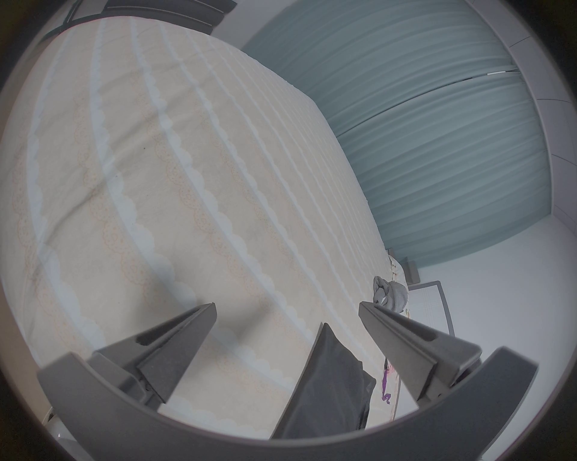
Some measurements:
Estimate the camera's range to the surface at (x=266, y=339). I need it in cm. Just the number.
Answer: 15.3
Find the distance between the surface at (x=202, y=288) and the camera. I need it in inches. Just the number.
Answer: 4.9
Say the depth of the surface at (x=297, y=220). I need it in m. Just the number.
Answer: 0.272
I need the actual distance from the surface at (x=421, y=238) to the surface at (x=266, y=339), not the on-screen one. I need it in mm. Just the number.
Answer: 1878
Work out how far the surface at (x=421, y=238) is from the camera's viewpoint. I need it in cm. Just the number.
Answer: 135.0
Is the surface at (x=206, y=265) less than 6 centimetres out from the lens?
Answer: Nope
